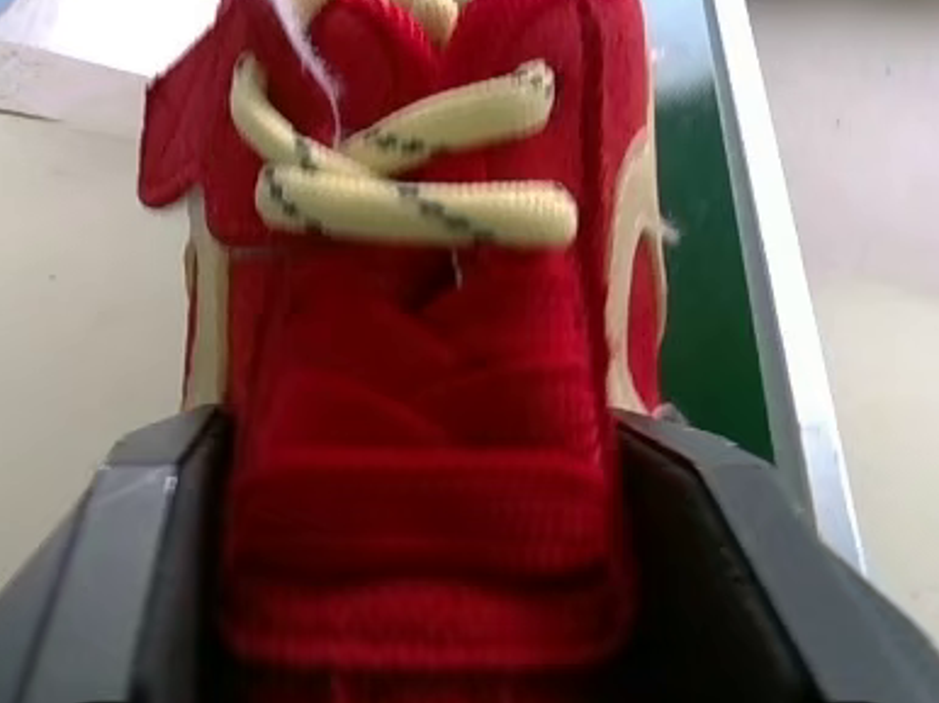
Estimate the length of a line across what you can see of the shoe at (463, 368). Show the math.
Real size ≈ 5.3 cm
Opposite edges: (187, 385), (656, 357)
Size in the image = √((656 - 187)² + (385 - 357)²) = 470 px
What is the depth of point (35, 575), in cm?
7.0
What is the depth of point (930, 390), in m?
0.21
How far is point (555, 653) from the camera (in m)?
0.08
